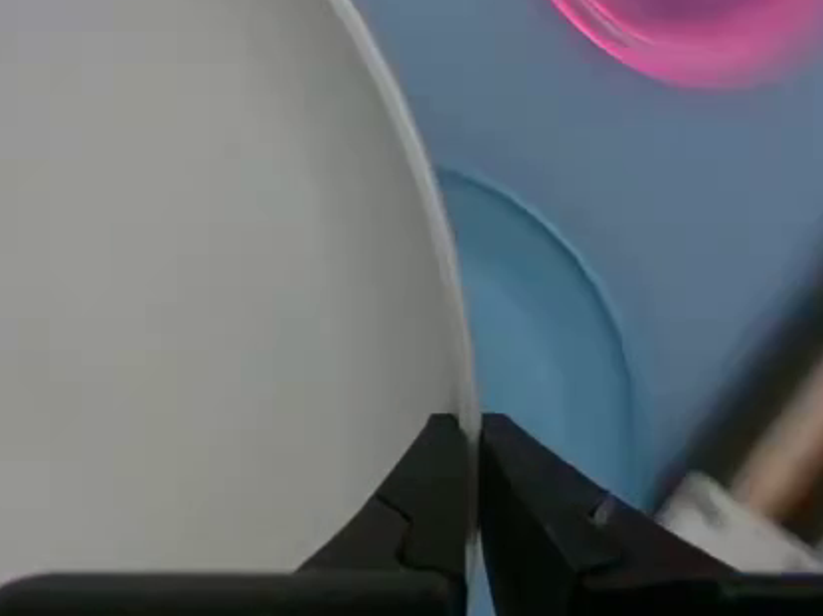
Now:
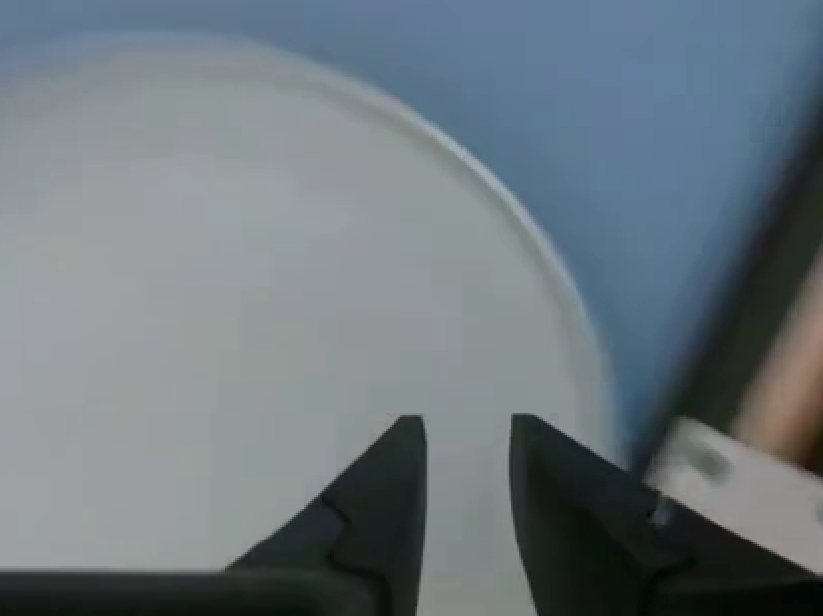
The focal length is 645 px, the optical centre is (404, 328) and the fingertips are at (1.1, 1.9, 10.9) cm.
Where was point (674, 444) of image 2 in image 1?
[684, 490]
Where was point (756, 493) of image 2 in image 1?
[740, 537]
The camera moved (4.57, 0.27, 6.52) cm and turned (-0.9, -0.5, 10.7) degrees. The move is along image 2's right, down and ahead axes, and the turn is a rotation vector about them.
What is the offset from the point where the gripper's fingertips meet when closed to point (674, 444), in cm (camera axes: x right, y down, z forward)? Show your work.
Same point in image 1: (684, 490)
Lens distortion: small
Corrected for the turn = (684, 490) rotated by (0.9, 0.5, -10.7) degrees = (714, 425)
Disparity in x = 714 - 674 = 40 px
Pixels from centre = 714 - 404 = 310 px
Depth = (focal length * move right - pixels from centre * move ahead) / disparity = (645 * 4.57 - 310 * 6.52) / 40 = (2947.65 - 2021.2) / 40 = 926.45 / 40 = 23.2 cm
Right of the camera = (x - centre x) * depth / focal length = (674 - 404) * 23.2 / 645 = 9.7 cm
Down from the camera = (y - centre y) * depth / focal length = (444 - 328) * 23.2 / 645 = 4.2 cm
From the fingertips = (right, down, depth) - fingertips = (9.7, 4.2, 23.2) - (1.1, 1.9, 10.9) = (8.6, 2.3, 12.3) cm
Is that point where the fingertips would close? no
